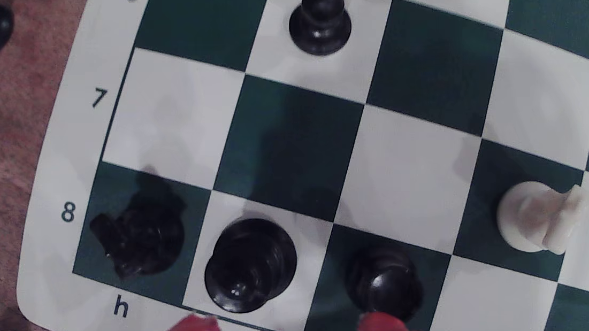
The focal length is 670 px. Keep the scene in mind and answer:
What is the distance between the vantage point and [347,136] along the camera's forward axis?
7.72 inches

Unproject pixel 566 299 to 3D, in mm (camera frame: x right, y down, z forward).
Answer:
(88, 43, 195)

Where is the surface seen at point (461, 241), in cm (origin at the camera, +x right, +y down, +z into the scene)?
(5.1, 2.3, 19.6)

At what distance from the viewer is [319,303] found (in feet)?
0.648

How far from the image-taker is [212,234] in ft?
0.647

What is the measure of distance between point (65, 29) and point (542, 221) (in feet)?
0.512

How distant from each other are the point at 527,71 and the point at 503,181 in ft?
0.118

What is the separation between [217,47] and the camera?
0.646ft

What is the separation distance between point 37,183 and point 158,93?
49 mm

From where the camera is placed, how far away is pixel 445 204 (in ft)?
0.642

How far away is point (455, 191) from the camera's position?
0.196 meters

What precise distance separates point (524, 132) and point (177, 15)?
0.371 ft

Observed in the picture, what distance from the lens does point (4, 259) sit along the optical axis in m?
0.200

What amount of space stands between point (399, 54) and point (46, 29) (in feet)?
0.372

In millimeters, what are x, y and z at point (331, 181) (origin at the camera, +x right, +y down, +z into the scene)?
(11, 5, 196)

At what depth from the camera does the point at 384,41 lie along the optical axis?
0.196 m

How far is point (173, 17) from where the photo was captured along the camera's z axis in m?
0.197

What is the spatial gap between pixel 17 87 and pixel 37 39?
1.7 centimetres
